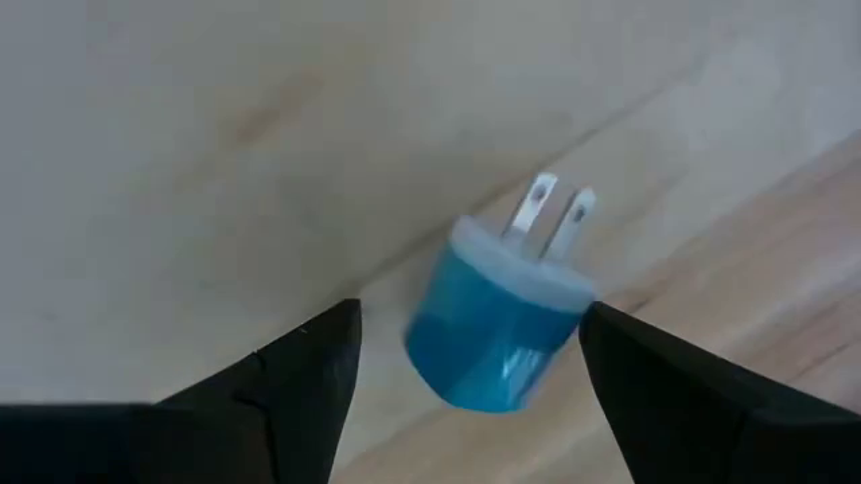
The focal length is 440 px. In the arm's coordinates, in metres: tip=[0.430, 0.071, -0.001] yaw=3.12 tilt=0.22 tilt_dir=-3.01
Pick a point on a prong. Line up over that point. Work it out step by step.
Prong: at (542, 186)
Going straight down, the gripper lands at: (473, 317)
Error right in the picture: about 0.020 m
Error up in the picture: about 0.030 m
Picture right, in the arm's axes = (cos(yaw), sin(yaw)) = (cos(3.12), sin(3.12)) = (-1.000, 0.022)
Picture up, in the arm's axes = (-sin(yaw), cos(yaw)) = (-0.022, -1.000)
Move = error right * picture right + error up * picture up = 0.020 * (-1.000, 0.022) + 0.030 * (-0.022, -1.000) = (-0.021, -0.030) m
Target = tip + move = (0.430, 0.071) + (-0.021, -0.030) = (0.409, 0.041) m
Length of the move = sqrt((-0.021)^2 + (-0.030)^2) = 0.037 m
Lined up already (within 0.02 m)? 0.037 >= 0.02, so no
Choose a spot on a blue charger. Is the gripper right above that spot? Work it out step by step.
Blue charger: at (506, 301)
Going straight down, the gripper lands at: (473, 317)
Error right in the picture: about 0.004 m
Error up in the picture: about 0.009 m
Picture right, in the arm's axes = (cos(yaw), sin(yaw)) = (cos(3.12), sin(3.12)) = (-1.000, 0.022)
Picture up, in the arm's axes = (-sin(yaw), cos(yaw)) = (-0.022, -1.000)
Move = error right * picture right + error up * picture up = 0.004 * (-1.000, 0.022) + 0.009 * (-0.022, -1.000) = (-0.004, -0.009) m
Target = tip + move = (0.430, 0.071) + (-0.004, -0.009) = (0.426, 0.062) m
Length of the move = sqrt((-0.004)^2 + (-0.009)^2) = 0.010 m
Lined up (within 0.02 m)? 0.010 < 0.02, so yes
